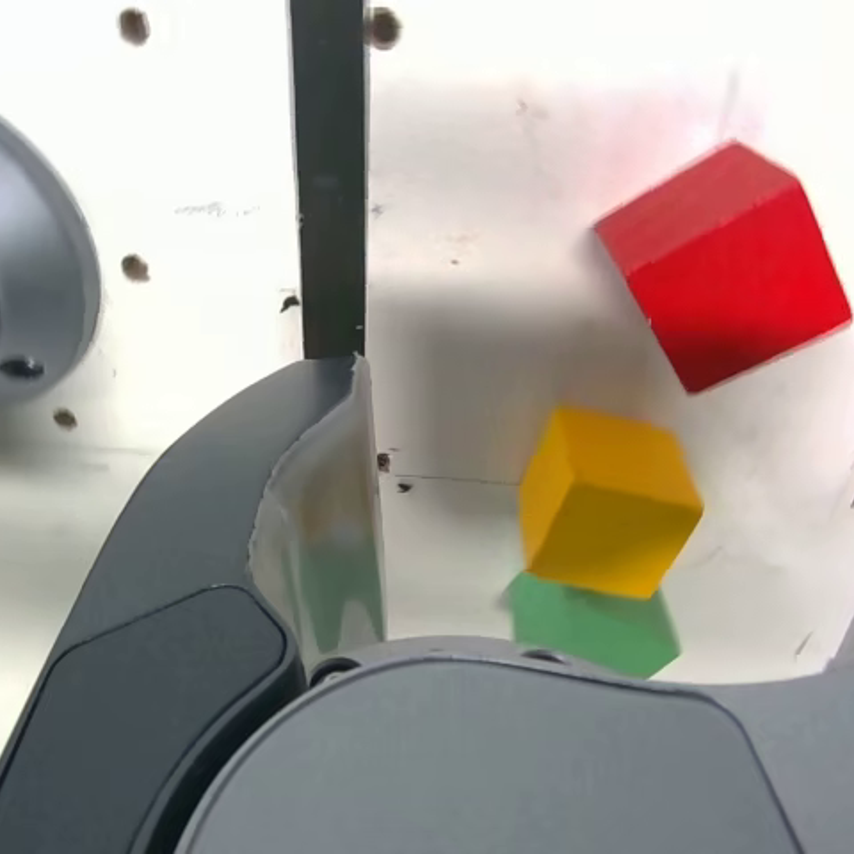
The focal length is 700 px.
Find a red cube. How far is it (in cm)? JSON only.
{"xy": [719, 253], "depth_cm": 15.6}
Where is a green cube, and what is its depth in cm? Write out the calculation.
Location: (618, 632)
Endpoints: (512, 614), (676, 639)
Size in the image = sqrt((676 - 512)^2 + (639 - 614)^2) = 166 px
True size: about 5.8 cm
Distance = focal length * true size / size in the image = 700 * 5.8 / 166 = 24.5 cm
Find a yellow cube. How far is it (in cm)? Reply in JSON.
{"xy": [609, 497], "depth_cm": 19.7}
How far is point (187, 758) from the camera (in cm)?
6.0
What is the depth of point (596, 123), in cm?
17.8
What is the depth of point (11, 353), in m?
0.213
